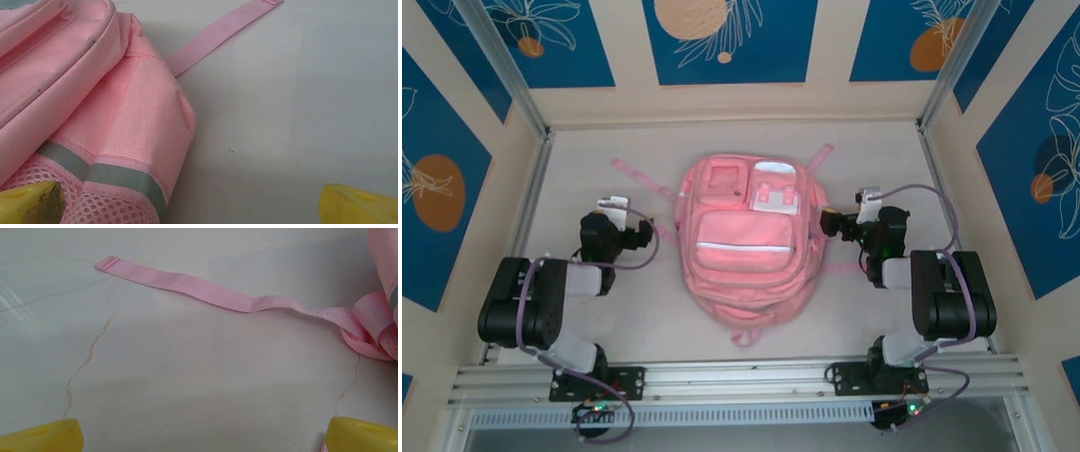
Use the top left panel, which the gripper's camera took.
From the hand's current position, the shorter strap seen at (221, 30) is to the right.
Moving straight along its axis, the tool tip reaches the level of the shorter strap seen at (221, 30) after 212 millimeters.
